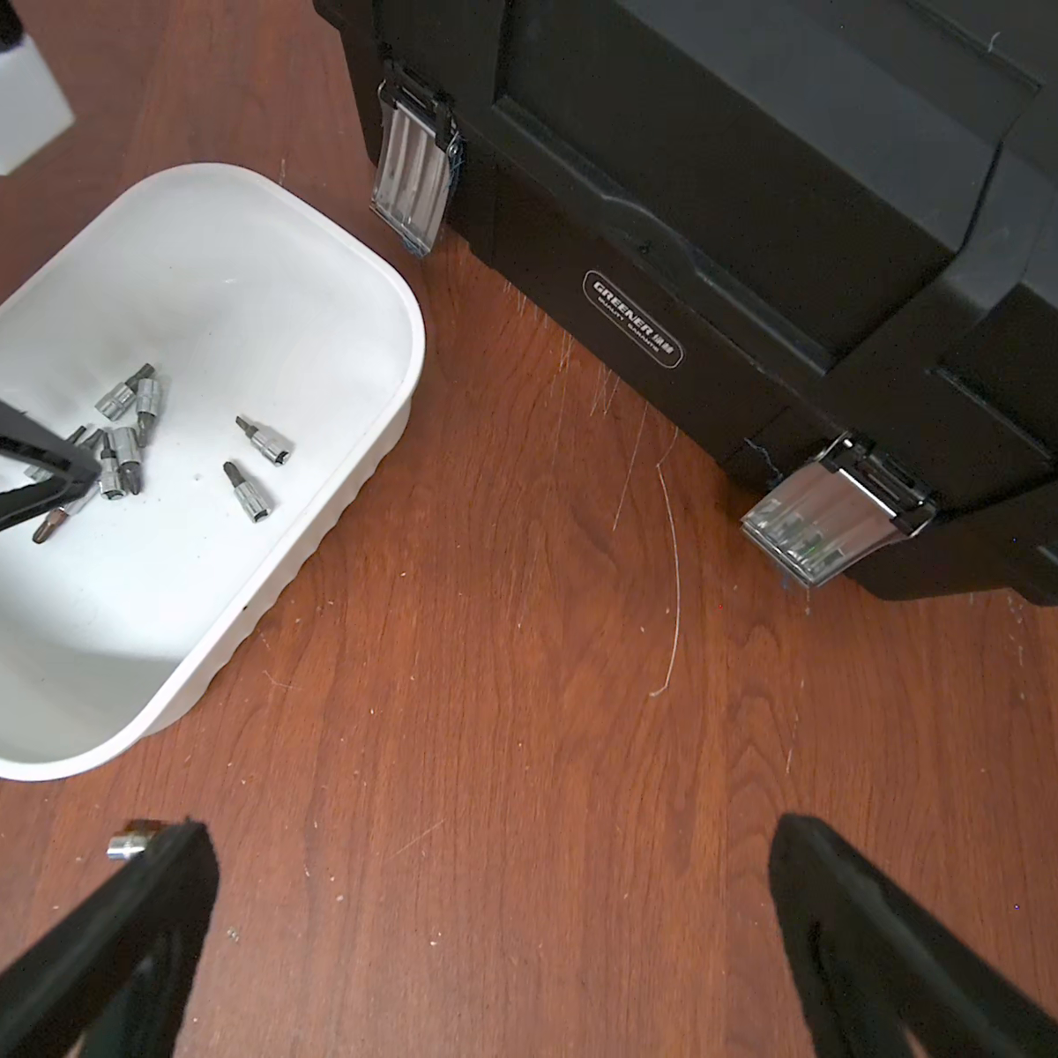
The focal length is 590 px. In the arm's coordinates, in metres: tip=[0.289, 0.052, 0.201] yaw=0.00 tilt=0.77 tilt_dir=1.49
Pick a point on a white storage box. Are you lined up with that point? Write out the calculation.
White storage box: at (46, 651)
Going straight down, the gripper lands at: (468, 768)
Offset right in the picture ≈ -0.198 m
Offset up in the picture ≈ 0.046 m
Picture right, in the arm's axes = (cos(yaw), sin(yaw)) = (cos(0.00), sin(0.00)) = (1.000, 0.000)
Picture up, in the arm's axes = (-sin(yaw), cos(yaw)) = (0.000, 1.000)
Move = offset right × picture right + offset up × picture up = -0.198 × (1.000, 0.000) + 0.046 × (0.000, 1.000) = (-0.198, 0.046) m
New position = tip + move = (0.289, 0.052) + (-0.198, 0.046) = (0.091, 0.098) m
Length of the move = √((-0.198)² + 0.046²) = 0.203 m
Lined up (within 0.02 m)? 0.203 ≥ 0.02, so no
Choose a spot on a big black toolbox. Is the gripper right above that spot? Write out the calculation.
Big black toolbox: at (799, 204)
Going straight down, the gripper lands at: (468, 768)
Offset right in the picture ≈ 0.095 m
Offset up in the picture ≈ 0.165 m
Picture right, in the arm's axes = (cos(yaw), sin(yaw)) = (cos(0.00), sin(0.00)) = (1.000, 0.000)
Picture up, in the arm's axes = (-sin(yaw), cos(yaw)) = (0.000, 1.000)
Move = offset right × picture right + offset up × picture up = 0.095 × (1.000, 0.000) + 0.165 × (0.000, 1.000) = (0.095, 0.165) m
New position = tip + move = (0.289, 0.052) + (0.095, 0.165) = (0.384, 0.217) m
Length of the move = √(0.095² + 0.165²) = 0.190 m
Lined up (within 0.02 m)? 0.190 ≥ 0.02, so no
